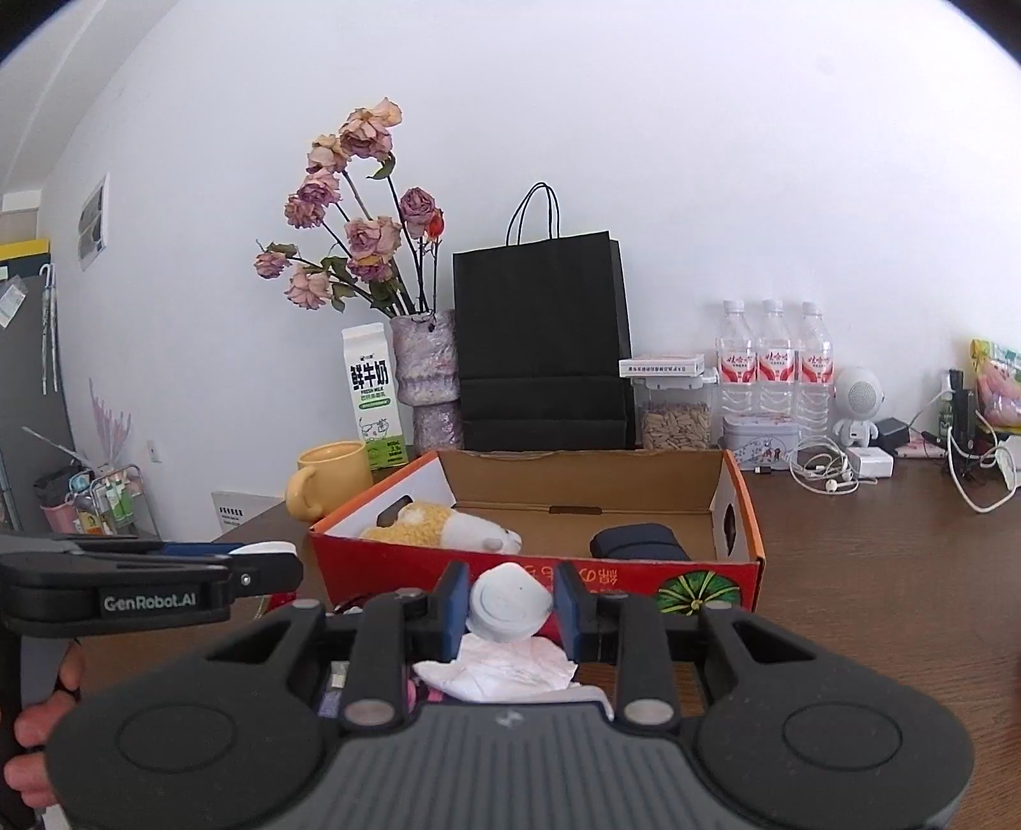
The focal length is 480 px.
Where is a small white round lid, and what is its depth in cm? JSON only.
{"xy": [508, 603], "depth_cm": 12.3}
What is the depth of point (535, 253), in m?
0.637
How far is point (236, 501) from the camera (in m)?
1.221
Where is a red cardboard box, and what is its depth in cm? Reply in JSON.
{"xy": [558, 500], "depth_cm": 52.2}
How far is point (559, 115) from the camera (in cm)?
63.9
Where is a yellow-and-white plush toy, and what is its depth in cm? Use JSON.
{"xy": [423, 525], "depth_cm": 39.5}
